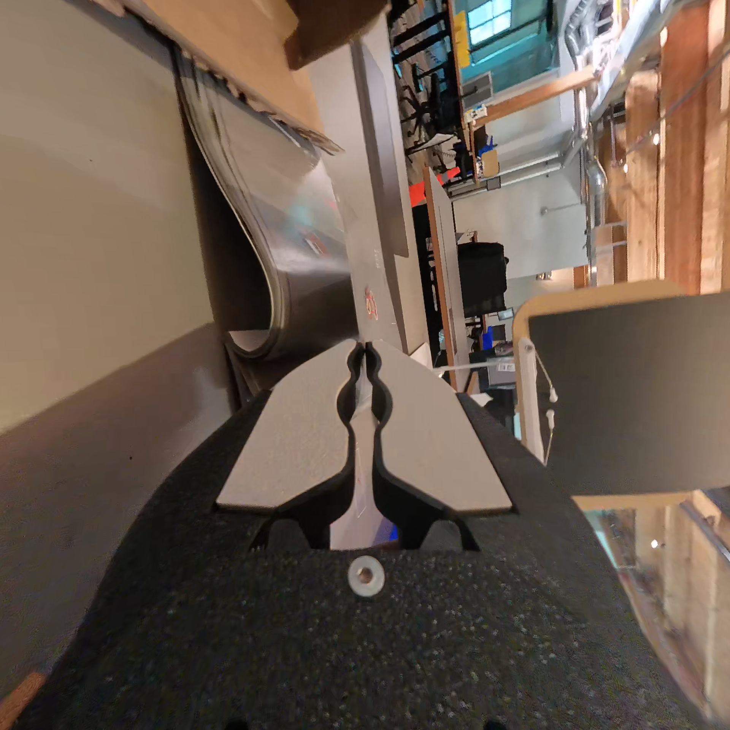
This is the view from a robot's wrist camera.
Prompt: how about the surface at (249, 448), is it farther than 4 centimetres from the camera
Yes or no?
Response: Yes.

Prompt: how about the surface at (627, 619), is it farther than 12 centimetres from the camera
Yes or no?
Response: No.

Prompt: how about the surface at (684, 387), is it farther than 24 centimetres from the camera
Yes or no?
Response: Yes.

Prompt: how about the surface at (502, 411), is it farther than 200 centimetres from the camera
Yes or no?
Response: Yes.

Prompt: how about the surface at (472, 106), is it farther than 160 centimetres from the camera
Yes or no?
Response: Yes.

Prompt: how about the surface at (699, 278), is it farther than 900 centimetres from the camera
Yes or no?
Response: No.

